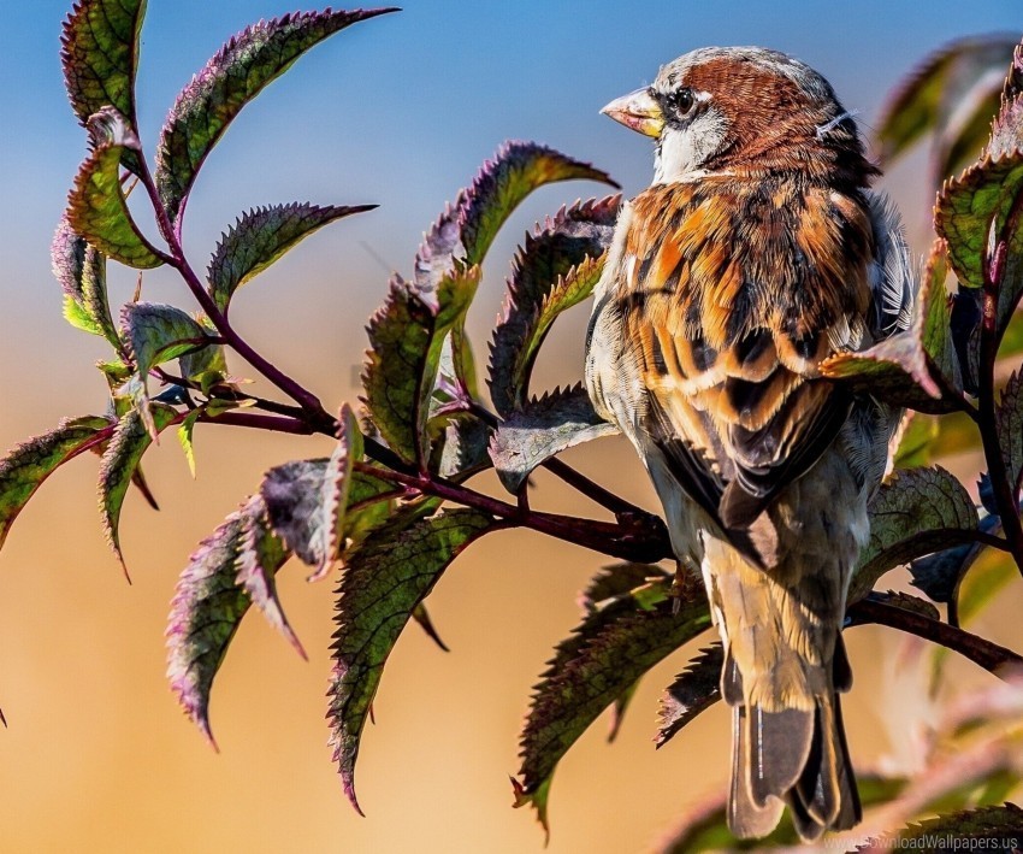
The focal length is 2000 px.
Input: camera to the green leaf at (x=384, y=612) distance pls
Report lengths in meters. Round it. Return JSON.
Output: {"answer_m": 0.31}
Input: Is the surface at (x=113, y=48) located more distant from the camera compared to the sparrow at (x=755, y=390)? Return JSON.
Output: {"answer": false}
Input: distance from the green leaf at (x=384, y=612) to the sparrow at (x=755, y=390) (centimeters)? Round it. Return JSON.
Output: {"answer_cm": 9}
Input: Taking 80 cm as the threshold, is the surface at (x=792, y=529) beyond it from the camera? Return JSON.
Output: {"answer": false}
